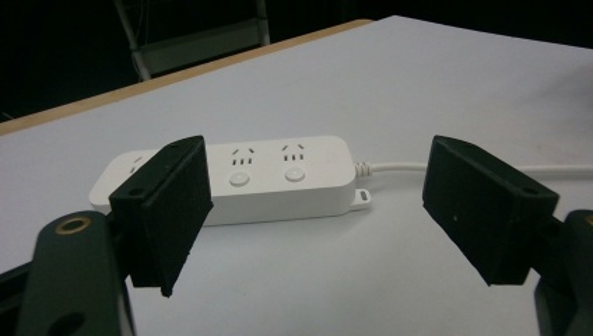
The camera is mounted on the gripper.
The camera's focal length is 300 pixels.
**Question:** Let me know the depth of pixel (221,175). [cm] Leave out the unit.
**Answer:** 23.7

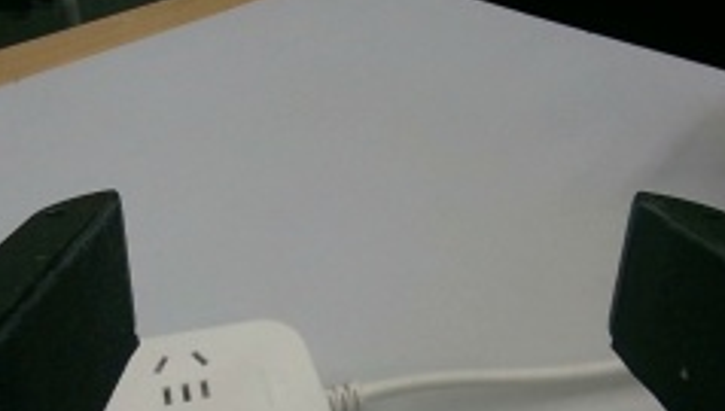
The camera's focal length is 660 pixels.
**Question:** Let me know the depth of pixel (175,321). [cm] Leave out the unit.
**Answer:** 28.7

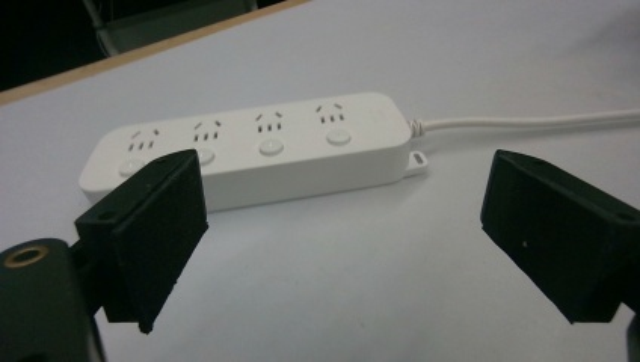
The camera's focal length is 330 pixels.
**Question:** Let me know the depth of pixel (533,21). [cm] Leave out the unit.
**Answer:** 41.1

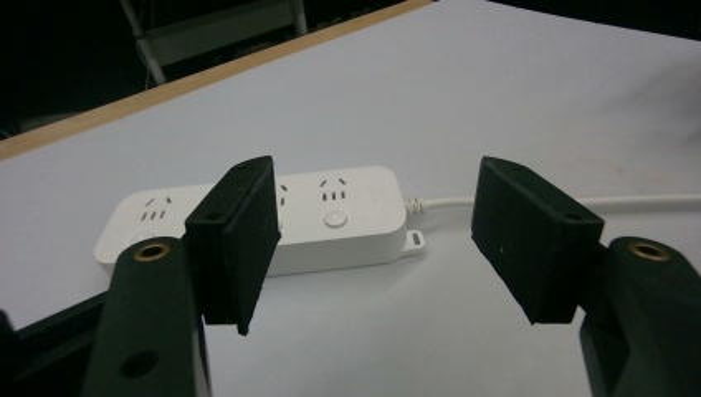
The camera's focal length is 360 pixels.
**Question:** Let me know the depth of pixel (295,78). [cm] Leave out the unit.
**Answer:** 46.5

